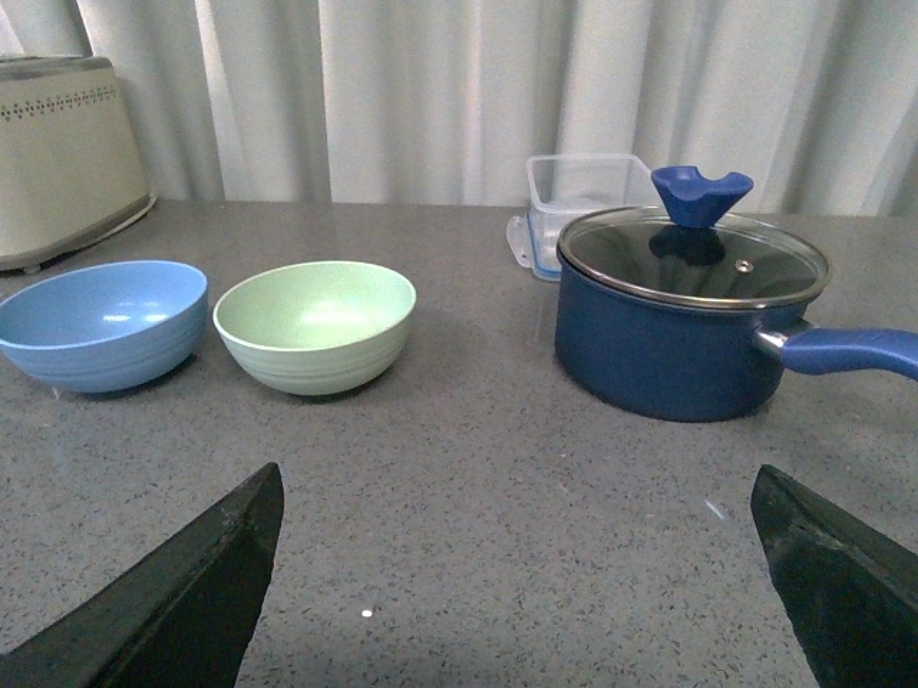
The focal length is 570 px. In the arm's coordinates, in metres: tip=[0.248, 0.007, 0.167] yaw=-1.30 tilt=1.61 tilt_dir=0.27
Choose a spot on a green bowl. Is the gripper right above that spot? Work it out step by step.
Green bowl: pixel (310, 328)
Where the gripper would land: below the image
Gap right in the image ≈ -0.129 m
Gap up in the image ≈ 0.327 m
Image right, in the arm's axes = (cos(yaw), sin(yaw)) = (cos(-1.30), sin(-1.30)) = (0.267, -0.964)
Image up, in the arm's axes = (-sin(yaw), cos(yaw)) = (0.964, 0.267)
Move = gap right · image right + gap up · image up = -0.129 · (0.267, -0.964) + 0.327 · (0.964, 0.267) = (0.281, 0.212) m
New position = tip + move = (0.248, 0.007) + (0.281, 0.212) = (0.529, 0.219) m
Length of the move = √(0.281² + 0.212²) = 0.352 m
Lined up (within 0.02 m)? 0.352 ≥ 0.02, so no
